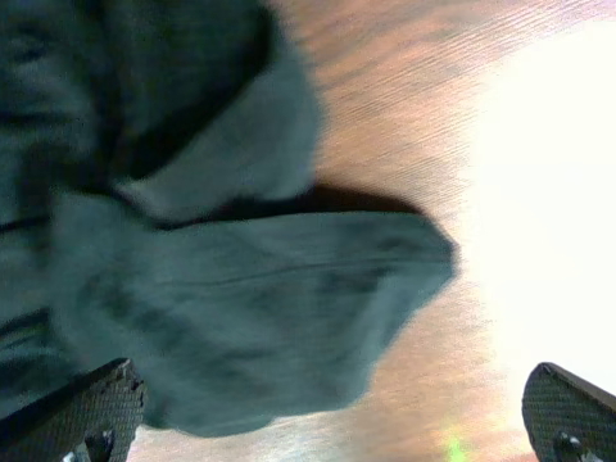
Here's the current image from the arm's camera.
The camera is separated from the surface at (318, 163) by 0.181 m.
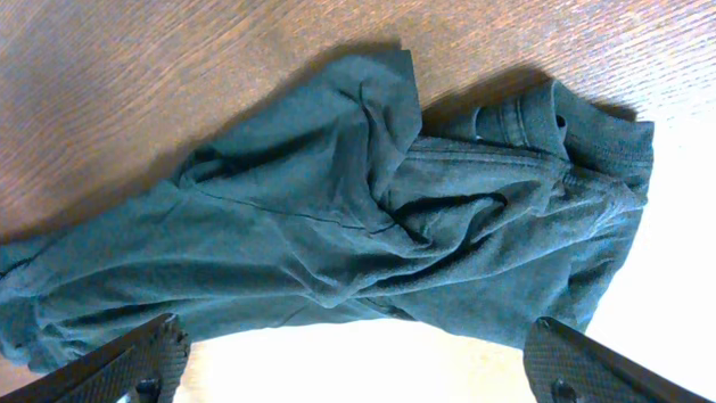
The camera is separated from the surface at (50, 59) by 0.299 m.
